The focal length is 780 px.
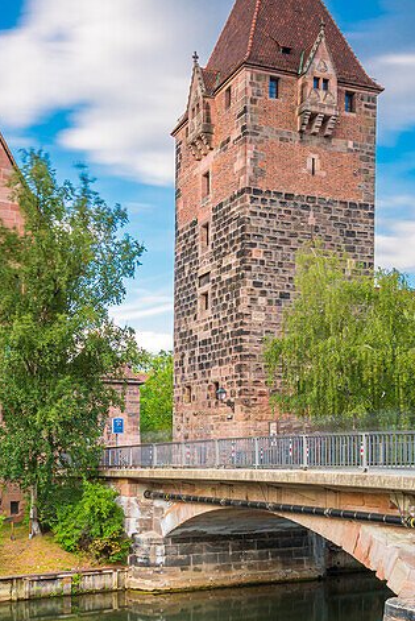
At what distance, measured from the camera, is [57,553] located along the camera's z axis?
22.7 meters

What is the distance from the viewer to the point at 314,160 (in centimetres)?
2925

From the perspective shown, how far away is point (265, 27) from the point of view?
30176 millimetres

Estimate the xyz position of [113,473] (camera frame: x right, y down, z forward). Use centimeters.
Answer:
(-292, 513, 2417)

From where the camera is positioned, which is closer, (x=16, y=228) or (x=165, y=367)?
(x=16, y=228)

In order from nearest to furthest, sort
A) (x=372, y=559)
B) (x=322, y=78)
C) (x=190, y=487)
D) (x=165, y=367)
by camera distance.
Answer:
1. (x=372, y=559)
2. (x=190, y=487)
3. (x=322, y=78)
4. (x=165, y=367)

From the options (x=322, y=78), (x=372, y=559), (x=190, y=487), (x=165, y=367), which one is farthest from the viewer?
(x=165, y=367)

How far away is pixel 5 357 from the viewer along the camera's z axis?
2220 centimetres

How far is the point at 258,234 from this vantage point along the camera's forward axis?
90.9 ft

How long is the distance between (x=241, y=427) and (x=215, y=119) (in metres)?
11.4

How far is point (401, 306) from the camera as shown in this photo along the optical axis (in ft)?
69.8

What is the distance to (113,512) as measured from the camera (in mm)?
23489

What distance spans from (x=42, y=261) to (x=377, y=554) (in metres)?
13.7

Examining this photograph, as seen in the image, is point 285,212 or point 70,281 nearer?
point 70,281

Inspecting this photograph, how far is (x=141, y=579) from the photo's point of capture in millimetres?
22278

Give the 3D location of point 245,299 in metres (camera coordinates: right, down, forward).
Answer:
(1.22, -0.26, 27.16)

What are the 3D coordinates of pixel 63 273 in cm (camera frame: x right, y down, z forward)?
(-419, -105, 2304)

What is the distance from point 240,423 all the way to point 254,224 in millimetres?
6660

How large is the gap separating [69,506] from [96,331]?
5505mm

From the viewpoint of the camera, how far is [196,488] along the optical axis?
1994 centimetres

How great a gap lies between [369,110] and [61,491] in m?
17.5

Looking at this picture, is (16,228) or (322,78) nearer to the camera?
(16,228)

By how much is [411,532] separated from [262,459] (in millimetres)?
5439
